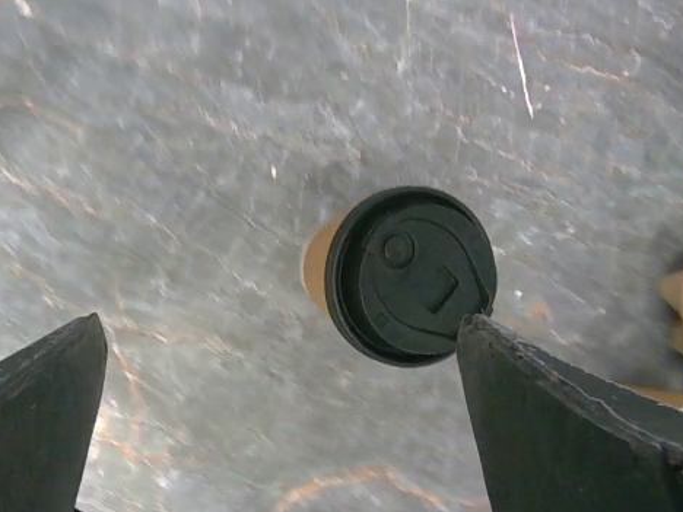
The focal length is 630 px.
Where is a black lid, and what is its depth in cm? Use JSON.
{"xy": [407, 266], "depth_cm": 29.4}
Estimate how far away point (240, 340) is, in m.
0.379
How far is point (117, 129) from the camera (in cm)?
35.3
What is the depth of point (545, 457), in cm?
10.0
